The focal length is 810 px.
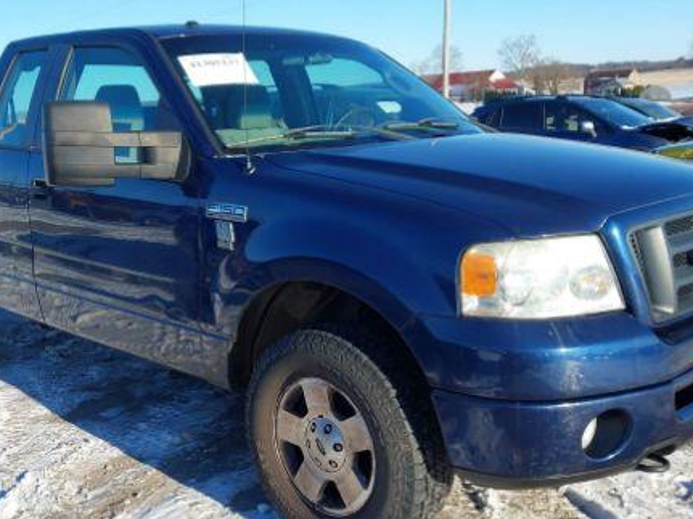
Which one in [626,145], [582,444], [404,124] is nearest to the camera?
[582,444]

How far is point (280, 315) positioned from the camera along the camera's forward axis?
10.1 feet

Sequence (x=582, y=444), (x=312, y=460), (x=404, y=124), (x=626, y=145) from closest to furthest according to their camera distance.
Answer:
(x=582, y=444) < (x=312, y=460) < (x=404, y=124) < (x=626, y=145)

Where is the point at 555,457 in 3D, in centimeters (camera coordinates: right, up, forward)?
(59, -56, 232)

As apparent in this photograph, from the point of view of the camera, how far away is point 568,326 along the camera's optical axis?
7.54 feet

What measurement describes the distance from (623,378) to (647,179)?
80 centimetres

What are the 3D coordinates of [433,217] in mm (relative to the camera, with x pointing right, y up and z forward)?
(258, 124, 2452)

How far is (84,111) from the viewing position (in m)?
2.92

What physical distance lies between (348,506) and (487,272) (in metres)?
0.98

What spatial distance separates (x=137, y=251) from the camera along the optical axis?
11.0 ft

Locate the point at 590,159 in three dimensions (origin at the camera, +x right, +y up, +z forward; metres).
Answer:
(0.88, 0.36, 3.00)

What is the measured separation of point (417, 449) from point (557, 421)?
445mm

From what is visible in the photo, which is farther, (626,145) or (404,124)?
(626,145)

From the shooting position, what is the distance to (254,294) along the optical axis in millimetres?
2878

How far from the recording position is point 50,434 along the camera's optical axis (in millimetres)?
3937

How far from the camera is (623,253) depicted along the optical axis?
95.2 inches

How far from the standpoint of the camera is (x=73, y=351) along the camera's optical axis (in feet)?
17.3

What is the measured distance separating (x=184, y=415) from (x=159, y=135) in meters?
1.67

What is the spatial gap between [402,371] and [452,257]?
428mm

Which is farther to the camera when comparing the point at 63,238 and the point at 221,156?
the point at 63,238

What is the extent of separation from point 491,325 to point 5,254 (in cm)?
293

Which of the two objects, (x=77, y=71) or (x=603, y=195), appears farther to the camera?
(x=77, y=71)

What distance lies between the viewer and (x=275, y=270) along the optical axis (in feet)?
9.12
